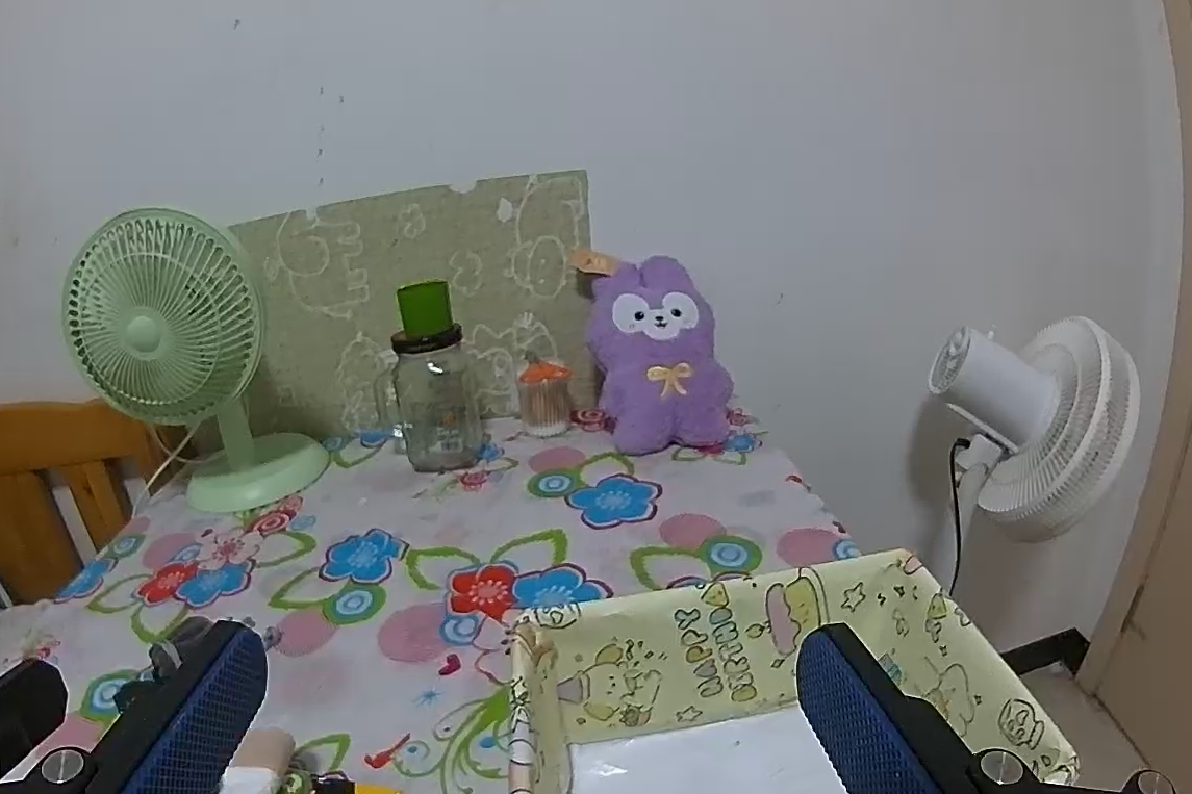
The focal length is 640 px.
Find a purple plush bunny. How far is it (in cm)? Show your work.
Position in the image: (648, 327)
Opposite edges: (599, 366), (713, 344)
Span in the image = √((713 − 599)² + (366 − 344)²) = 116 px
Physical span ≈ 12.1 cm
Distance = focal length × physical span / span in the image = 640 × 12.1 / 116 = 66.8 cm
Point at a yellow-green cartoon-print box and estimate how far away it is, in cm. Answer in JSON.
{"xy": [677, 660], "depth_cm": 27.7}
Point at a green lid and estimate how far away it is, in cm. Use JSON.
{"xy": [422, 303], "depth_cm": 60.1}
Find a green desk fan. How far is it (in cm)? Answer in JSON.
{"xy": [161, 303], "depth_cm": 49.3}
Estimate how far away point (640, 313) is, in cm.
64.7
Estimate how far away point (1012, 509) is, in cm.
58.9
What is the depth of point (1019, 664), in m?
1.024
